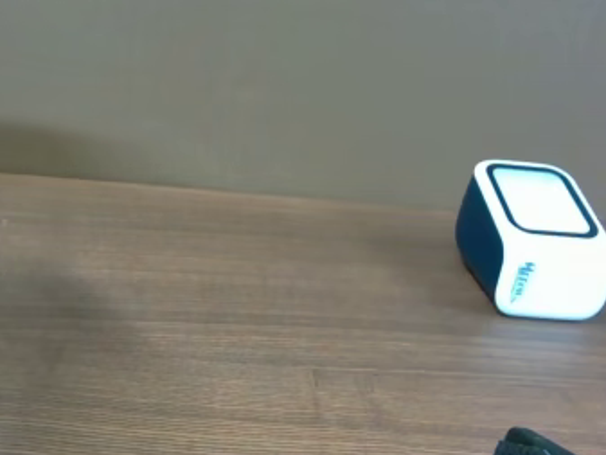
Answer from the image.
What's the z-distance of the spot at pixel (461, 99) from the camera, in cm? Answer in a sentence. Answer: The z-distance from the camera to the spot at pixel (461, 99) is 62.0 centimetres.
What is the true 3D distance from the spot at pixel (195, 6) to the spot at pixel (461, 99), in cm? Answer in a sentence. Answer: The Euclidean distance from the spot at pixel (195, 6) to the spot at pixel (461, 99) measures 27.6 centimetres.
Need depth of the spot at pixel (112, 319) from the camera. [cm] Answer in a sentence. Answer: In this image, the depth of the spot at pixel (112, 319) is roughly 39.1 centimetres.
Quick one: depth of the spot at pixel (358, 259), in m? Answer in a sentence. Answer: The camera sees the spot at pixel (358, 259) at a depth of 0.532 metres.
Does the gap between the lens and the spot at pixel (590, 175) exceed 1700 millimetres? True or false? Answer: False.
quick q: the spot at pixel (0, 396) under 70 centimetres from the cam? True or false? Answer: True.
